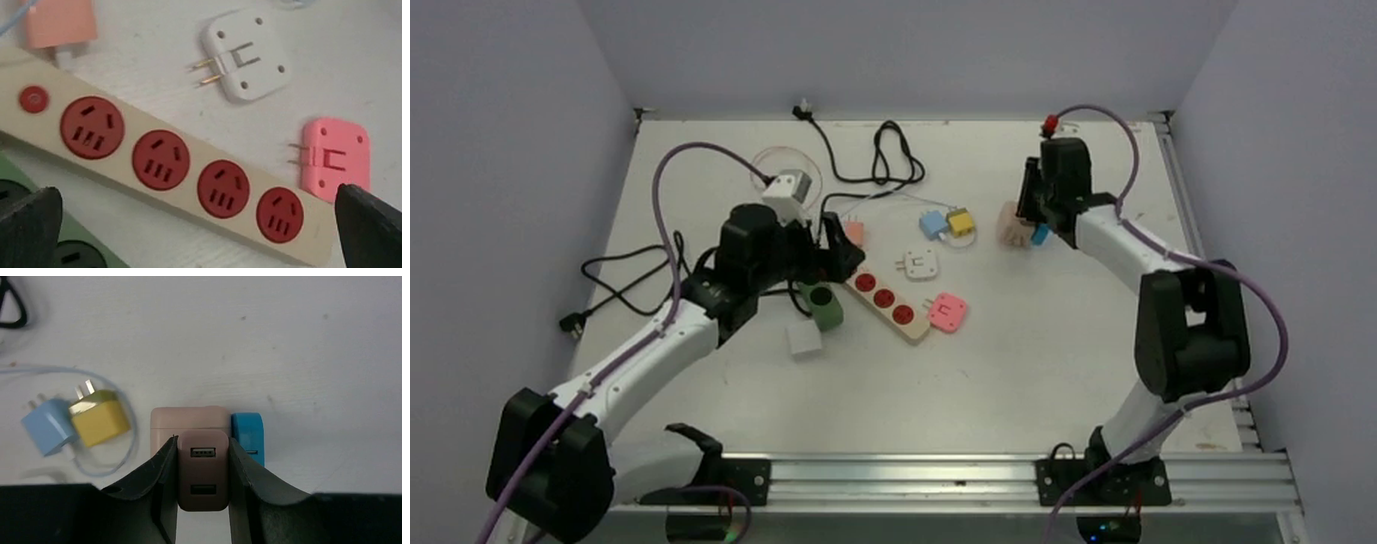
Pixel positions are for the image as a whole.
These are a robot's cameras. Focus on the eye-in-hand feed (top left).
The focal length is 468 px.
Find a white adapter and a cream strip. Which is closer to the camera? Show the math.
White adapter: pixel (242, 55), depth ≈ 33.7 cm
Cream strip: pixel (158, 165), depth ≈ 27.8 cm
Comparison: 27.8 < 33.7
Closer: cream strip
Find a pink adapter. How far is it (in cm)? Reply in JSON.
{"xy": [335, 159], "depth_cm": 35.6}
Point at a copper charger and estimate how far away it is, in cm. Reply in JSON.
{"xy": [56, 10], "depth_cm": 26.9}
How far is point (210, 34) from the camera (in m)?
0.331
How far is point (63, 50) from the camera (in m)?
0.285
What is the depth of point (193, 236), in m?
0.311
